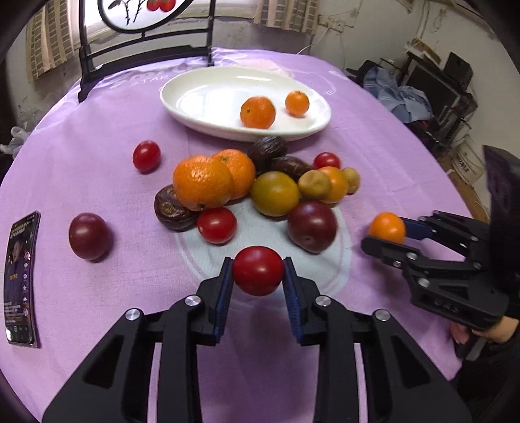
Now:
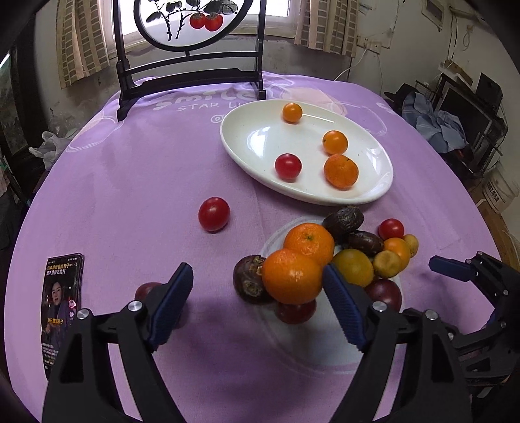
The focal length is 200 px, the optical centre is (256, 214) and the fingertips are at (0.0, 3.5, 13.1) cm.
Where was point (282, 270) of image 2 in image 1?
[185, 172]
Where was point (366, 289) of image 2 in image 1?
[291, 210]
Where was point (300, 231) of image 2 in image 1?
[217, 156]
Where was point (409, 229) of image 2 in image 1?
[350, 165]
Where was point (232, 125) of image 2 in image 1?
[173, 88]
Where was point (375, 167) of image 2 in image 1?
[310, 111]
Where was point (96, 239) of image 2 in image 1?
[51, 196]
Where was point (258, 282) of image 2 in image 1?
[173, 202]
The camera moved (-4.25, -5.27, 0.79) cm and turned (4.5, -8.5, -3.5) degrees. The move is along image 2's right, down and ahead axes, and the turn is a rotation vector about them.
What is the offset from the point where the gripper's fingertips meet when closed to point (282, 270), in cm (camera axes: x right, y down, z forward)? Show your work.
Match in image 1: (185, 172)
Lens distortion: small
With the camera's turn undone = (185, 172) rotated by (-4.5, 8.5, 3.5) degrees = (220, 186)
Disparity in y = 186 - 270 = -84 px
Pixels from centre = 186 - 214 = -28 px
Depth = (focal length × move down - pixels from centre × move ahead) / disparity = (200 × (-5.27) - (-28) × 0.79) / (-84) = (-1054 - (-22.12)) / (-84) = -1031.88 / (-84) = 12.3 cm
Right of the camera ≈ 1.6 cm
Down from the camera ≈ 3.6 cm
From the fingertips = (right, down, depth) - fingertips = (1.6, 3.6, 12.3) - (0.0, 3.5, 13.1) = (1.6, 0.1, -0.8) cm
Between the fingers? yes
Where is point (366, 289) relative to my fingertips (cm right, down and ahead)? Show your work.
Match in image 1: (291, 210)
Lens distortion: too large to triangulate
Estimated depth ≈ 14.2 cm
Right of the camera ≈ 9.2 cm
Down from the camera ≈ 6.3 cm
From the fingertips = (right, down, depth) - fingertips = (9.2, 6.3, 14.2) - (0.0, 3.5, 13.1) = (9.2, 2.8, 1.1) cm
Between the fingers? no
